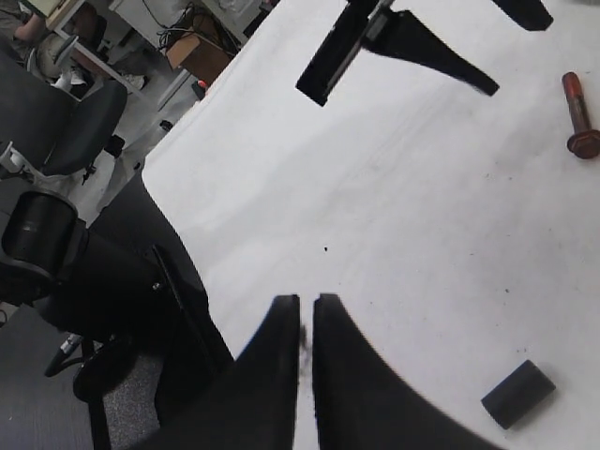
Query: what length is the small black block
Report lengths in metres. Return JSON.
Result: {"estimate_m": 0.034}
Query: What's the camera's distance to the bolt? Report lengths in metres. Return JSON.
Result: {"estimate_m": 0.294}
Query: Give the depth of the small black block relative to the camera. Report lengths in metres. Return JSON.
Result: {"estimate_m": 0.233}
